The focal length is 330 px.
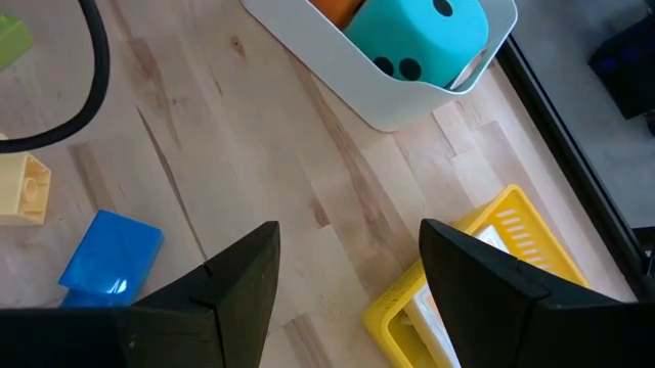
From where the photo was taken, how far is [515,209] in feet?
0.814

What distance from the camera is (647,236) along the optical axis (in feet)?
1.178

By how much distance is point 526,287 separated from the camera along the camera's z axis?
6.3 cm

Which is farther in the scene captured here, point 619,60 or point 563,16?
point 563,16

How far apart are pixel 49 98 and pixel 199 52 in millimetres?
97

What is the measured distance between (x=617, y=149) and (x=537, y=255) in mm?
2338

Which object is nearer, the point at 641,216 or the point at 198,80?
the point at 198,80

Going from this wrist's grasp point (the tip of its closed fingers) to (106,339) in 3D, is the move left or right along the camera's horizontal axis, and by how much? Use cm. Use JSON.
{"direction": "left", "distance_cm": 3.4}

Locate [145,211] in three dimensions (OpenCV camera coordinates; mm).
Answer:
(-110, 17, 201)

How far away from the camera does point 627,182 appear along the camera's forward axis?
1.924 m

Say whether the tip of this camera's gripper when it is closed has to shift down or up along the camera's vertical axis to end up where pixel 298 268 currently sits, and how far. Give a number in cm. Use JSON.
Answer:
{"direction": "down", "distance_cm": 4.0}

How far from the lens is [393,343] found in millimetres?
175

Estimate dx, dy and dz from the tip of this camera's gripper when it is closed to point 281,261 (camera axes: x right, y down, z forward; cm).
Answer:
(-4.0, 3.4, 11.3)

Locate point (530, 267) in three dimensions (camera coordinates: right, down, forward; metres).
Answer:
(0.044, 0.018, 0.072)

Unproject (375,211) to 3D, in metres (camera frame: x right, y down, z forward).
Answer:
(0.038, 0.022, 0.259)

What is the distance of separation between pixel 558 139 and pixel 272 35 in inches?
12.31

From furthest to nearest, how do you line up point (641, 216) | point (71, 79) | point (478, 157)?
point (641, 216) → point (478, 157) → point (71, 79)

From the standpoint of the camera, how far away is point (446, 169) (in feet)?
0.979

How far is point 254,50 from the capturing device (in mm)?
262

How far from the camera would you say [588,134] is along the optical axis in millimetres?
1902

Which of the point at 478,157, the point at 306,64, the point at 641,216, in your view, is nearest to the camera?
the point at 306,64

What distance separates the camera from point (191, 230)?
0.682ft

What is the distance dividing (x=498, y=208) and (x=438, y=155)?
0.229 ft

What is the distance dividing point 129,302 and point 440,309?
0.149 meters

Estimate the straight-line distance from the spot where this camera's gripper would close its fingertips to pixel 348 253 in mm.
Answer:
136

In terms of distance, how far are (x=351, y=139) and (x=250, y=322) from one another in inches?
8.26
